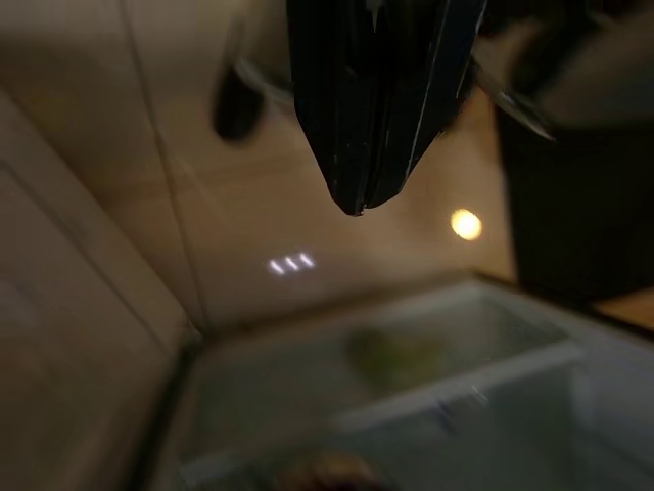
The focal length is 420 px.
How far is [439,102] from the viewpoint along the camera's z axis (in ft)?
0.242

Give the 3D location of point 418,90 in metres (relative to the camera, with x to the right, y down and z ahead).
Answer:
(0.016, -0.026, 0.071)

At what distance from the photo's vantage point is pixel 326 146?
8.3 centimetres

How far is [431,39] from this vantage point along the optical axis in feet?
0.214

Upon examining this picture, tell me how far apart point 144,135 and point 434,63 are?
665 millimetres

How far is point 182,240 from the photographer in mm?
681

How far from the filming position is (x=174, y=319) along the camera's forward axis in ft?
2.106

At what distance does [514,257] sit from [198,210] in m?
0.589

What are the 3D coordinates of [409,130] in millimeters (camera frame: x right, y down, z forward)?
(15, -21, 78)

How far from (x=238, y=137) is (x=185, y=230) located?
0.574ft

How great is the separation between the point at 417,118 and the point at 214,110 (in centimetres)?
62.4

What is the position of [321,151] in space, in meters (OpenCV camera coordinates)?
(-0.001, -0.018, 0.085)

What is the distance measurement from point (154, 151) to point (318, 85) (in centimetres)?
64.9

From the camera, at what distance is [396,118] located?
0.076 metres

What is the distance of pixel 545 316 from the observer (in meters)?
0.516

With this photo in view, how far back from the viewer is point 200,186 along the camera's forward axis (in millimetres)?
671

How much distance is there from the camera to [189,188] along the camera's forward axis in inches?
26.47

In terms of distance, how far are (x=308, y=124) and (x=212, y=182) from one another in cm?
62.4
